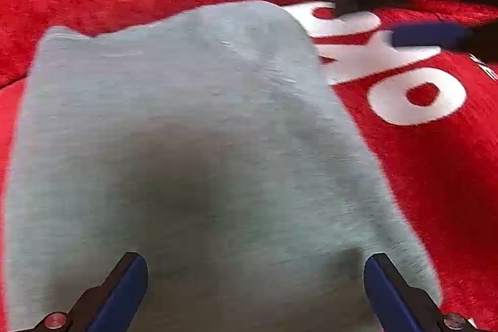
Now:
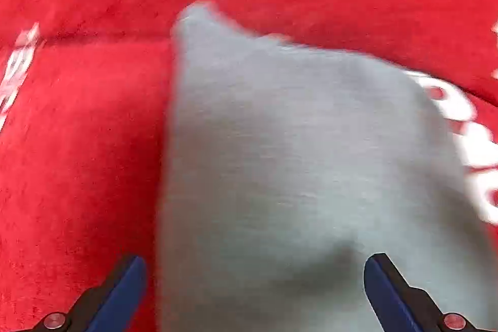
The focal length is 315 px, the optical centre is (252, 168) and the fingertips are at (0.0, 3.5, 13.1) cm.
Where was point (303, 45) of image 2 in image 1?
[149, 23]
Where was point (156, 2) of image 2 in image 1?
[25, 40]
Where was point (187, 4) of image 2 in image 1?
[47, 30]
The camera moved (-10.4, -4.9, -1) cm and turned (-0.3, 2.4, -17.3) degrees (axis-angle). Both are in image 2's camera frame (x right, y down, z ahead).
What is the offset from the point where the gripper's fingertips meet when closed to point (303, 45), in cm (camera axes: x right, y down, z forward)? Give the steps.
Same point in image 1: (149, 23)
Lens distortion: noticeable, but triangulation still works here
Corrected for the turn = (149, 23) rotated by (0.3, -2.4, 17.3) degrees = (183, -7)
Disparity in x = 183 - 303 = -120 px
Pixels from centre = 183 - 252 = -69 px
Depth = (focal length * move right - pixels from centre * move ahead) / disparity = (315 * (-10.4) - (-69) * (-1)) / (-120) = (-3276 - 69) / (-120) = -3345 / (-120) = 27.9 cm
Right of the camera ≈ 4.8 cm
Down from the camera ≈ -11.6 cm
Offset = (right, down, depth) - fingertips = (4.8, -11.6, 27.9) - (0.0, 3.5, 13.1) = (4.8, -15.1, 14.8) cm
If I closed now, would that point be between the fingertips? no
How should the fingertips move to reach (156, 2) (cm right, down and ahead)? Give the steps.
Same point in image 1: (25, 40)
Lens distortion: too large to triangulate
Depth ≈ 23.0 cm
Right of the camera ≈ -8.1 cm
Down from the camera ≈ -13.9 cm
Offset = (right, down, depth) - fingertips = (-8.1, -13.9, 23.0) - (0.0, 3.5, 13.1) = (-8.1, -17.4, 9.9) cm
If I closed now, would that point be between the fingertips? no
